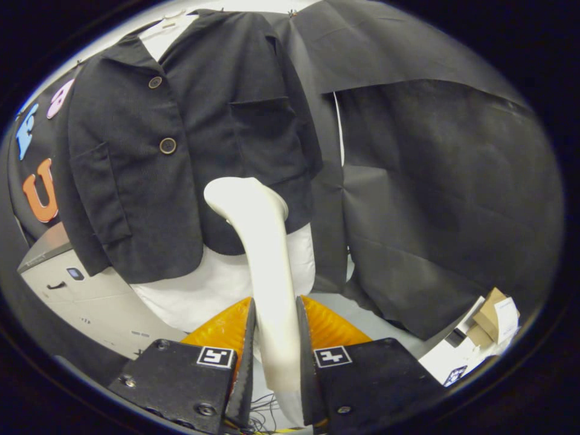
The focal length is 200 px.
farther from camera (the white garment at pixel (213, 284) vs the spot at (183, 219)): white garment at pixel (213, 284)
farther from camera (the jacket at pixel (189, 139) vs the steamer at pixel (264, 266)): jacket
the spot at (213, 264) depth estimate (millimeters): 276
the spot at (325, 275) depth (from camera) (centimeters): 118.7
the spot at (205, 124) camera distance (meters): 0.206
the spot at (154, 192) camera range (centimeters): 19.8
